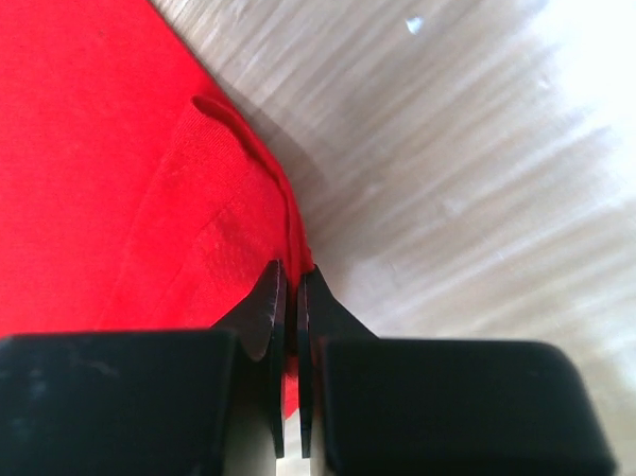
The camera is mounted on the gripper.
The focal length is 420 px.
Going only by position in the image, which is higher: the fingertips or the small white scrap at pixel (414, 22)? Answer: The small white scrap at pixel (414, 22).
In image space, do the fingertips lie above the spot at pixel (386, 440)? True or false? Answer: True.
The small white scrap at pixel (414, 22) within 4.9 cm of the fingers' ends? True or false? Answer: False.
